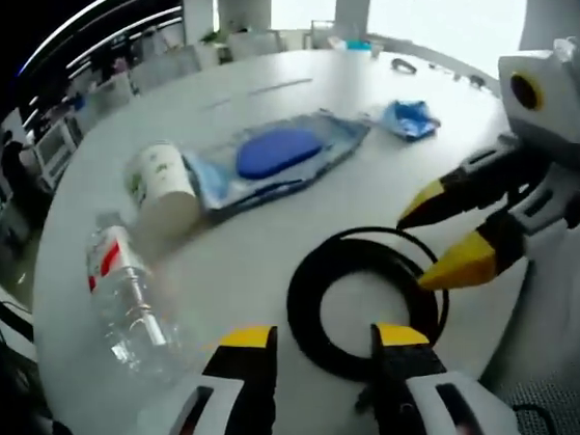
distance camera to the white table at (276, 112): 34.8 centimeters
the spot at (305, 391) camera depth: 10.5 centimeters
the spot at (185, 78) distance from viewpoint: 72.2 centimeters
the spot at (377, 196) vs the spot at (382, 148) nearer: the spot at (377, 196)
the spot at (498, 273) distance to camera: 7.6 centimeters
